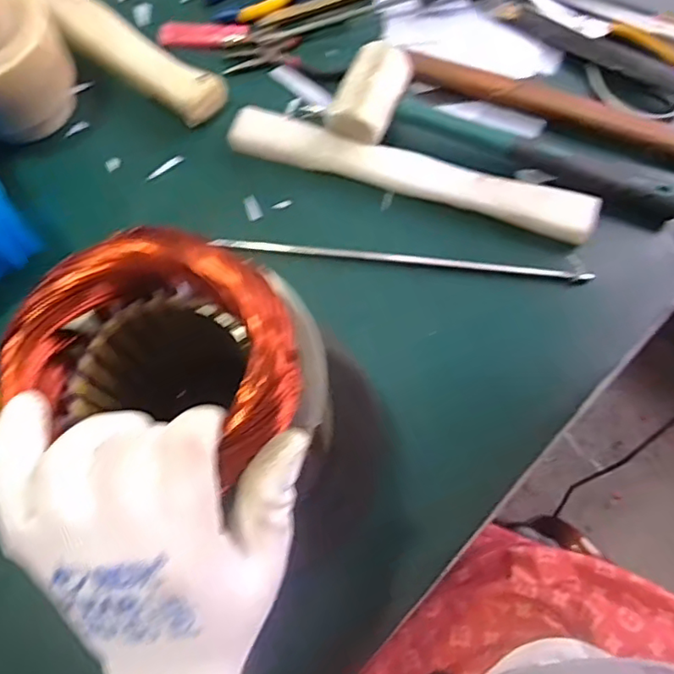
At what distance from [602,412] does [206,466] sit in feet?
3.84

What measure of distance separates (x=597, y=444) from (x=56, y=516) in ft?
3.82

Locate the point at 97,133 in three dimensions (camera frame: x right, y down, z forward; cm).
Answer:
(-21.6, -18.4, 51.4)

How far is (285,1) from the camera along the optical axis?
0.54 meters

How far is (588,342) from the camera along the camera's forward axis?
43.2 centimetres

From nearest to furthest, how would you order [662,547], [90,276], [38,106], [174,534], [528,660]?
[174,534]
[90,276]
[528,660]
[38,106]
[662,547]

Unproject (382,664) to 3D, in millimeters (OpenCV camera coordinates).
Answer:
(38, 275, 480)

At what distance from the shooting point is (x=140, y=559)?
202 mm

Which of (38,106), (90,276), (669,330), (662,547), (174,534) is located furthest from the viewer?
(669,330)

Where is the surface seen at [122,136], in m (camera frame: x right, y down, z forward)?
(-0.192, -0.179, 0.510)

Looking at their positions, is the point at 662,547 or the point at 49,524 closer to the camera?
the point at 49,524

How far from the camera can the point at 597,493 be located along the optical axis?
1128 mm

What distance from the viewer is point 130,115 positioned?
51.7cm

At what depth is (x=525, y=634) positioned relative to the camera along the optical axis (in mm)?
473

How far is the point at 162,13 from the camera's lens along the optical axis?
1.827 ft

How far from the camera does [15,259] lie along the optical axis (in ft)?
1.48

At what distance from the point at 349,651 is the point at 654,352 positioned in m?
1.23

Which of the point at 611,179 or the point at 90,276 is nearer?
the point at 90,276

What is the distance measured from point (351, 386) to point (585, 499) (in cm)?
91.7

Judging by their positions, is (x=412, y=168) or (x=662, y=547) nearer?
(x=412, y=168)

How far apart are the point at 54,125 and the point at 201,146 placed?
141 mm

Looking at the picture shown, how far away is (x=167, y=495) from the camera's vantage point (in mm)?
206

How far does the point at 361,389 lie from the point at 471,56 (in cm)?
34.0
